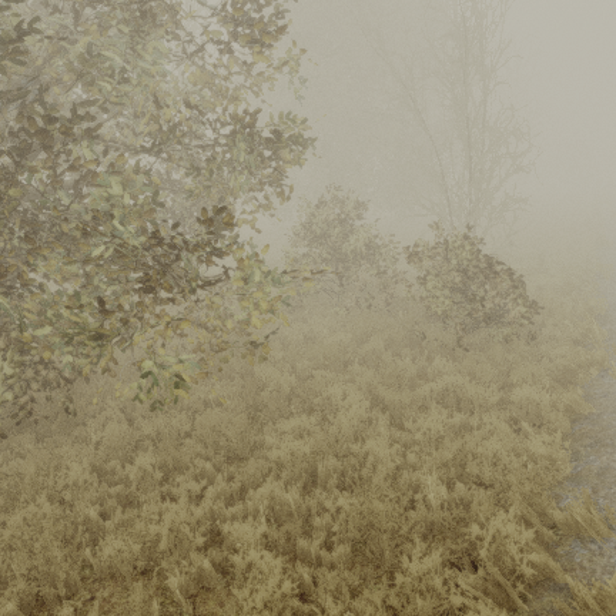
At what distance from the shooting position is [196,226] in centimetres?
1085

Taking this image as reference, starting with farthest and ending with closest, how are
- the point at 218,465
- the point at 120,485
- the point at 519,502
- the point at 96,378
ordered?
1. the point at 96,378
2. the point at 218,465
3. the point at 120,485
4. the point at 519,502

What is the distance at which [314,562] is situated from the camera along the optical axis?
14.6 feet

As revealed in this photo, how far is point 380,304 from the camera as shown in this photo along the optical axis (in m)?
11.3

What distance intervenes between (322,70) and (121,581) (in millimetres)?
20699

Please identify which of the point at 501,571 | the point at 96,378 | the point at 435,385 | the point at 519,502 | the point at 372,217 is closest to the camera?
the point at 501,571

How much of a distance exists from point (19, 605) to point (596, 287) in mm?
13145

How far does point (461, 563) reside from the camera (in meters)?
4.32

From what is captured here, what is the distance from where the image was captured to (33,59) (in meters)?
6.05

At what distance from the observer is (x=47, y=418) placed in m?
6.87

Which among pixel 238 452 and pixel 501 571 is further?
pixel 238 452

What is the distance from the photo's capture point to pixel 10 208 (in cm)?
526

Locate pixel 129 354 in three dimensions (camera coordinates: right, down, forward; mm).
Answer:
(-3525, 914, 9028)

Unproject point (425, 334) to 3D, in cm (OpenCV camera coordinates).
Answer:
(255, 57, 987)

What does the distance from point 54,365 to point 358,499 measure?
197 inches

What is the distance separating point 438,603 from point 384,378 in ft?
12.9

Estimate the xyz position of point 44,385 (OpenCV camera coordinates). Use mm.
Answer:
(-3899, 1153, 6796)

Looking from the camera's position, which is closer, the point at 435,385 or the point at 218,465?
the point at 218,465

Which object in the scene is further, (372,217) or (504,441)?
(372,217)

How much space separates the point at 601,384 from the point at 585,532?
3.43 meters

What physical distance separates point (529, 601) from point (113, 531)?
162 inches

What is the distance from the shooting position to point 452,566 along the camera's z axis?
4.07 metres

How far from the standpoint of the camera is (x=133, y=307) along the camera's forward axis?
7.03 m
